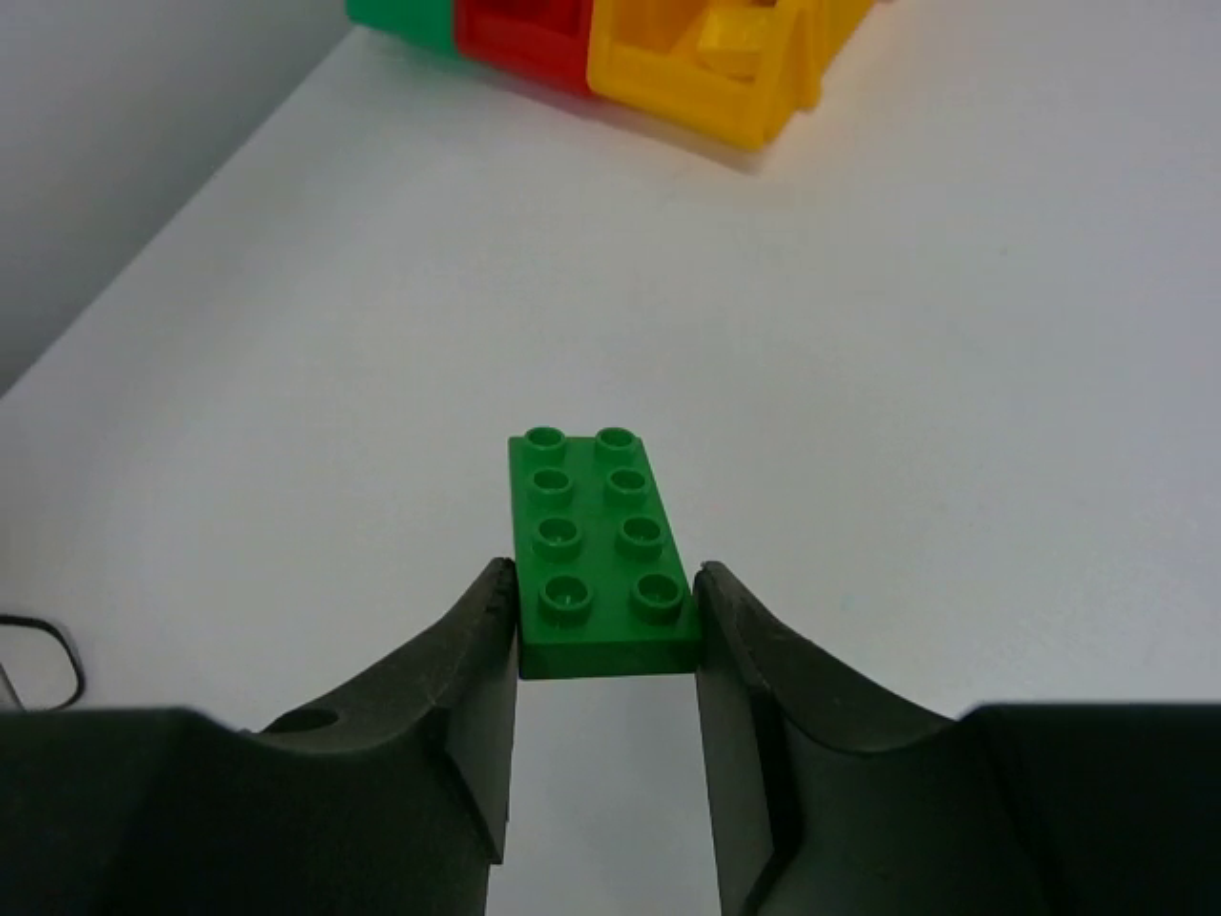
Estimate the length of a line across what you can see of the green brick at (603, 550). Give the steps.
Actual span ~ 3.0 cm
Edges: (516, 555), (674, 546)
Apparent span = sqrt((674 - 516)**2 + (555 - 546)**2) = 158 px
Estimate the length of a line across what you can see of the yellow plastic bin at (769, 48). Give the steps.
Actual span ~ 13.1 cm
Edges: (588, 74), (821, 74)
Apparent span = 821 - 588 = 233 px
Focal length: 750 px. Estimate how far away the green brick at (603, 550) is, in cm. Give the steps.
Distance = focal length * actual span / apparent span = 750 * 3.0 / 158 = 14.2 cm
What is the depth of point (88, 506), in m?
0.479
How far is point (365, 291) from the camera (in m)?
0.475
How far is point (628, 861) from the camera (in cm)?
30.0
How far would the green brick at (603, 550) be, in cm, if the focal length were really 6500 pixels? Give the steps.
Distance = focal length * actual span / apparent span = 6500 * 3.0 / 158 = 123.4 cm
